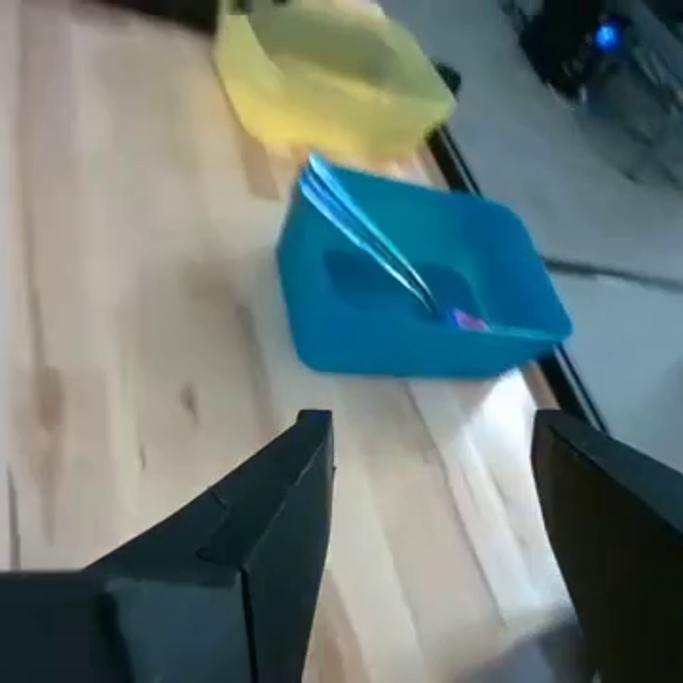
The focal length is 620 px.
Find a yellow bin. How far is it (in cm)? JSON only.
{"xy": [336, 88], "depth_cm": 47.5}
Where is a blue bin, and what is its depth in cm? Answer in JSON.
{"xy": [365, 332], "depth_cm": 35.1}
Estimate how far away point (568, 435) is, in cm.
9.7
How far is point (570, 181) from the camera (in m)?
2.804
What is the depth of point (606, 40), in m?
3.173
